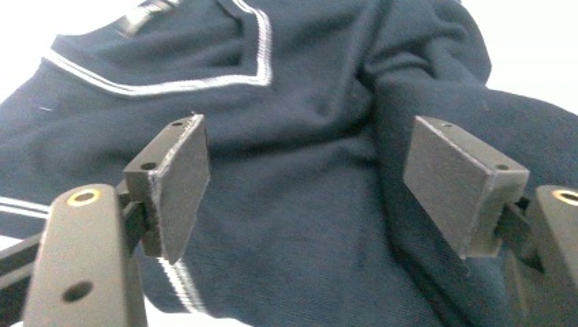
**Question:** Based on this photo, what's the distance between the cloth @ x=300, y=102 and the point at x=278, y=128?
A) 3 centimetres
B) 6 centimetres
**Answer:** A

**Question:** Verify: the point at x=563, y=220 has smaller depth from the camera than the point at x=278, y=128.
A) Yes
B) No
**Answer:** A

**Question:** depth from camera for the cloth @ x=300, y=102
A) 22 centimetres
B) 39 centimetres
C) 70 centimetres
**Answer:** A

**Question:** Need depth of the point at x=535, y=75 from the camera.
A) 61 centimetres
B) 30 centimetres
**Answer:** B

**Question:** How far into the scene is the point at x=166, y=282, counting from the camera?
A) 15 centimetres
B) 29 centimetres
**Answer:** A

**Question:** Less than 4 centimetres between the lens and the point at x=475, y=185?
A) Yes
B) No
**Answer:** B

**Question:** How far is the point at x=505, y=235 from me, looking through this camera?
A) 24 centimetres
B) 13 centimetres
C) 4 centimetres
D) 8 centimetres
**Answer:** D

